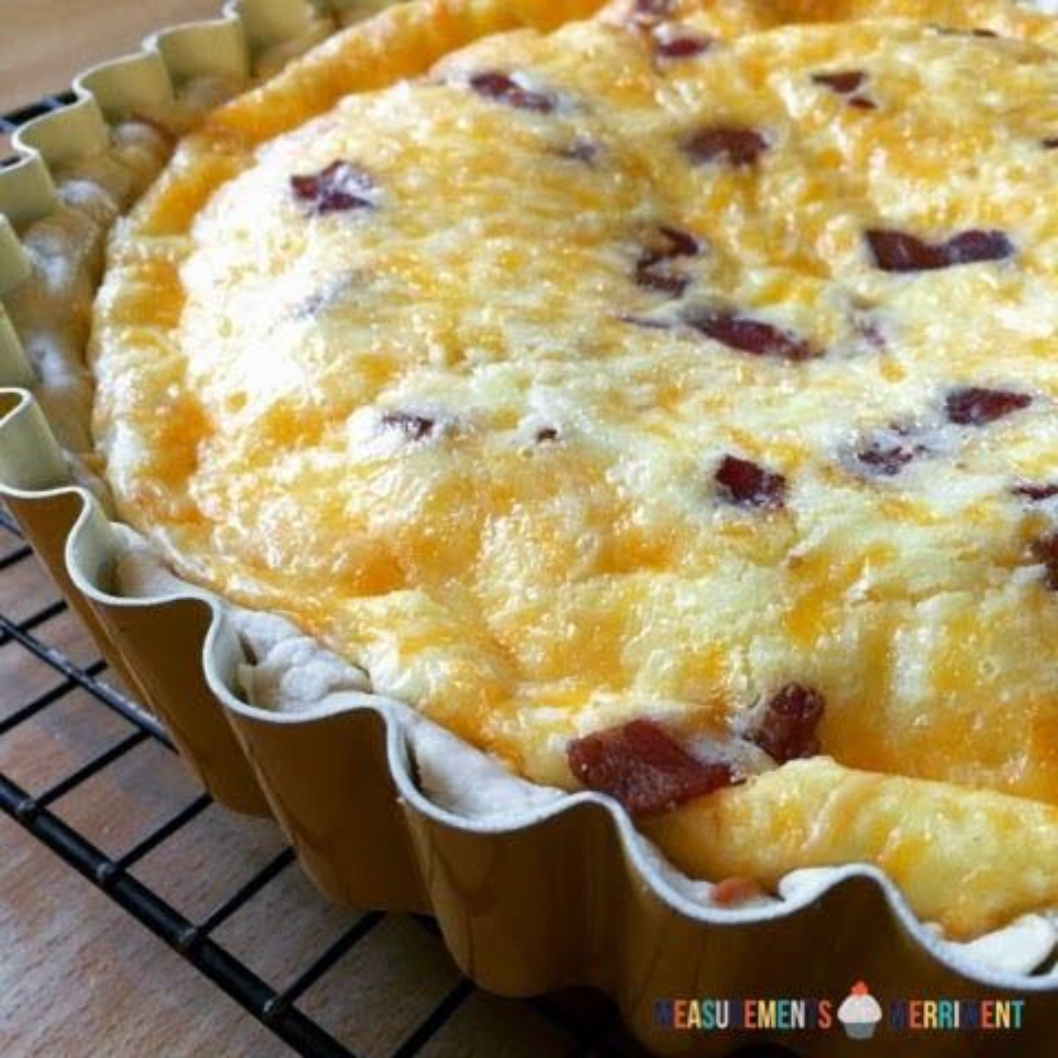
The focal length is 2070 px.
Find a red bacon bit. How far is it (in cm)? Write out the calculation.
Location: (644, 768)
Edge pixels: (567, 752), (735, 783)
Apparent span = sqrt((735 - 567)**2 + (783 - 752)**2) = 171 px
Real span ~ 2.2 cm
Distance from the camera = focal length * real span / apparent span = 2070 * 2.2 / 171 = 26.6 cm
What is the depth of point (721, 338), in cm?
33.9
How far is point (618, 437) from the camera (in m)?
0.31
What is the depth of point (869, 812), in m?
0.26
